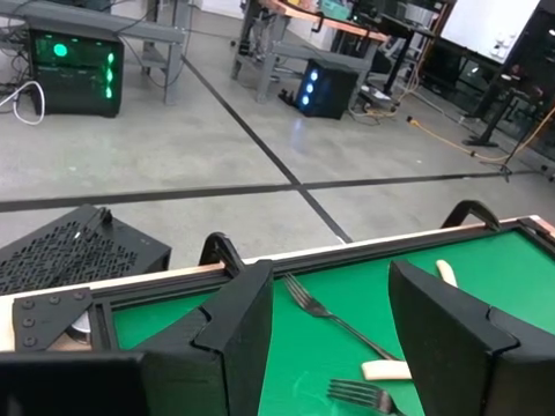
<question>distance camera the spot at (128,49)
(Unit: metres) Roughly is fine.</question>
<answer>Close to 3.04 m.</answer>
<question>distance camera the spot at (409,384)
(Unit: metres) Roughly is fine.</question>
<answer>Close to 0.40 m.</answer>
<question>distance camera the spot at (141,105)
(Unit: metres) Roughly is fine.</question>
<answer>Close to 2.60 m.</answer>
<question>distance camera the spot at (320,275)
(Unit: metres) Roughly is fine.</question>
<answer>Close to 0.51 m.</answer>
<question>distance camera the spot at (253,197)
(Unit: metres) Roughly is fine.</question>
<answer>Close to 2.06 m.</answer>
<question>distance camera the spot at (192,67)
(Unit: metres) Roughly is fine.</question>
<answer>Close to 3.50 m.</answer>
